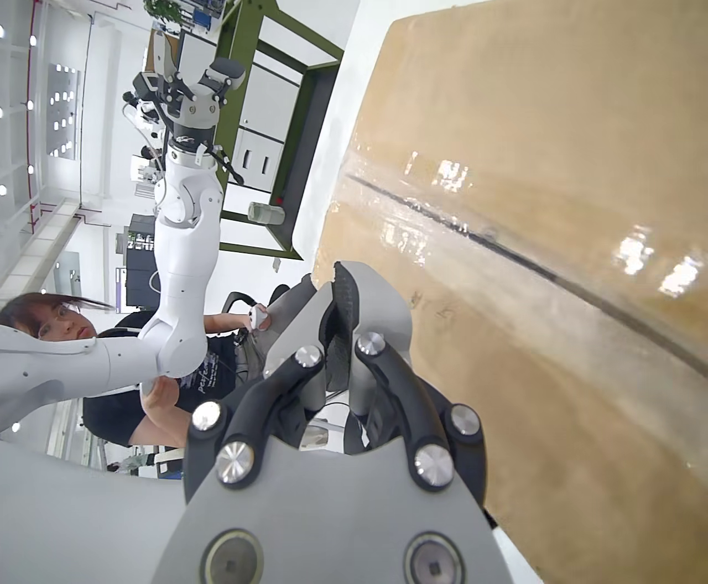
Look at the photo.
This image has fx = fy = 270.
### Between pixel <388, 415> and pixel <240, 312>, which is at greater depth?
Pixel <240, 312>.

### Between pixel <346, 331> and pixel <210, 236>, which is at greater depth?
Pixel <210, 236>.

### Between pixel <366, 480> and pixel <84, 239>, which is at greater depth?
Pixel <84, 239>.

### Say the depth of pixel <218, 149>.
Around 438 mm.

### Now find how far pixel <346, 331> is from pixel <210, 236>.
Around 448 mm.

### Pixel <240, 312> from pixel <218, 149>, distance?
Around 771 mm.

